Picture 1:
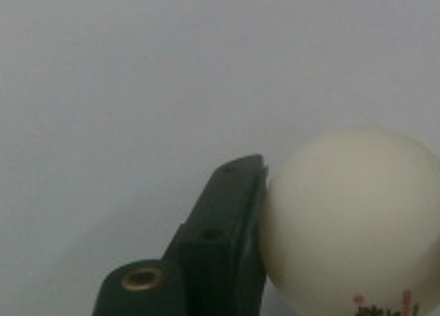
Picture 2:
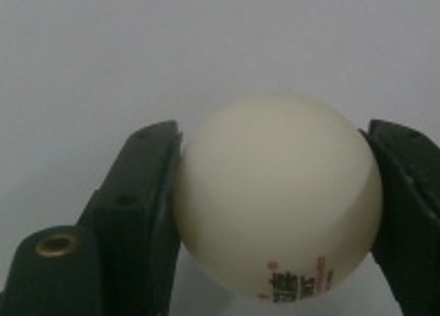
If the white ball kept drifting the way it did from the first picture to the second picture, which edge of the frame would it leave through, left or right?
Left.
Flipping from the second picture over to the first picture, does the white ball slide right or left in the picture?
Right.
